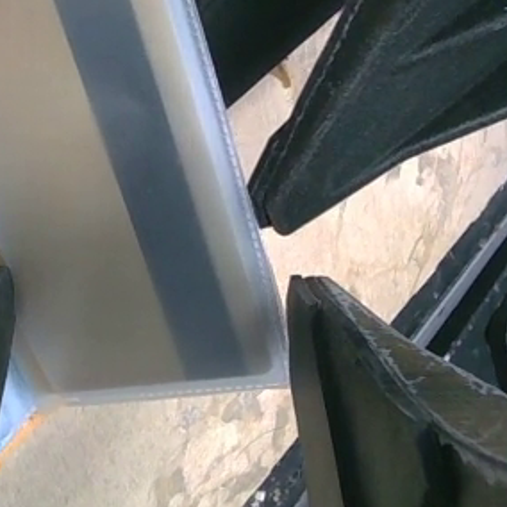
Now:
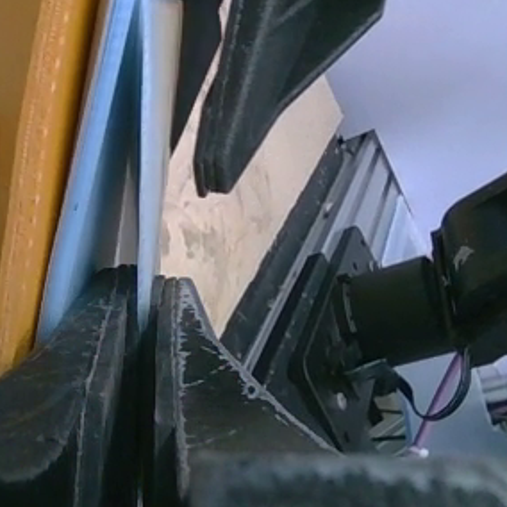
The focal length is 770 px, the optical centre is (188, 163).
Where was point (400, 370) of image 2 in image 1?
out of view
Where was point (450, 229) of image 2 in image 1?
out of view
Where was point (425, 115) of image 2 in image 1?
out of view
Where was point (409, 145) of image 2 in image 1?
out of view
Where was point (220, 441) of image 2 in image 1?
on the gripper
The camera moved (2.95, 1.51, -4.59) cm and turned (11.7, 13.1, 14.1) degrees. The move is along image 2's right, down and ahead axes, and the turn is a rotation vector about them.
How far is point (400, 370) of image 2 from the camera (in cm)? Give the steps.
In image 1: out of view, so can't triangulate
Depth ≈ 49.4 cm
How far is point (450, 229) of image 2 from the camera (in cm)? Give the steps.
In image 1: out of view, so can't triangulate
Depth ≈ 46.3 cm
